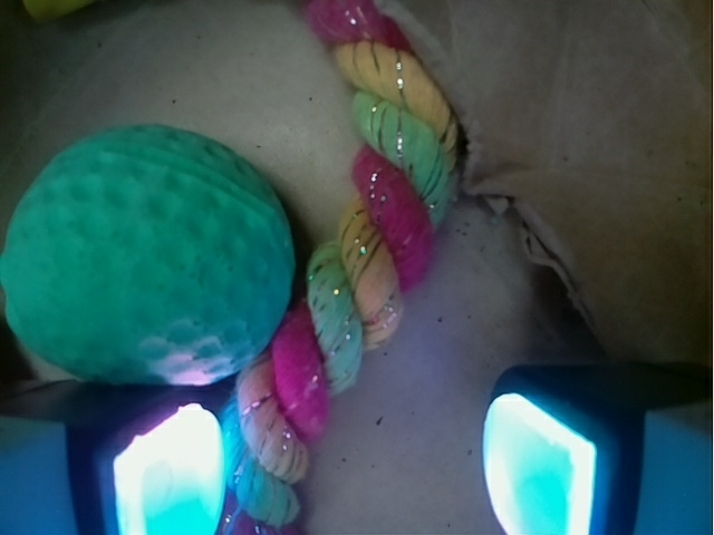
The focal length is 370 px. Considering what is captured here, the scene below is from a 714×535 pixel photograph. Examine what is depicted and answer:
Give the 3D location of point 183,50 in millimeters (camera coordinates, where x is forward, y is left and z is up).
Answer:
(71, 31, 45)

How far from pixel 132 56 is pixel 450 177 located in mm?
69

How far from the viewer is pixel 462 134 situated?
0.204 ft

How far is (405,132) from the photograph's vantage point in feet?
0.20

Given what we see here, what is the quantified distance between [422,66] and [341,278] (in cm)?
3.7

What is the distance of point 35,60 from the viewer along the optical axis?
7.3 centimetres

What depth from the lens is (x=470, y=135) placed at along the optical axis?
60 mm

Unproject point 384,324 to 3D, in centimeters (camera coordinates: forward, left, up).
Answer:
(6.5, -0.8, -0.9)

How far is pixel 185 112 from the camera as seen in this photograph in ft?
0.24

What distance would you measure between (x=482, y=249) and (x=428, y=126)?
1.07 inches

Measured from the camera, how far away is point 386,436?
77 mm

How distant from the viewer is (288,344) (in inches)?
2.51

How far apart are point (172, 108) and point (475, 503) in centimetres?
10.5

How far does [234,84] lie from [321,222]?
3.2 centimetres

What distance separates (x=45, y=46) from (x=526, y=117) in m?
0.10

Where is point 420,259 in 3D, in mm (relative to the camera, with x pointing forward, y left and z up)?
(64, -14, 2)

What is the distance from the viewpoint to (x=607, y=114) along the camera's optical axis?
0.07 metres

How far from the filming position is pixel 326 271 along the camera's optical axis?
0.07 m
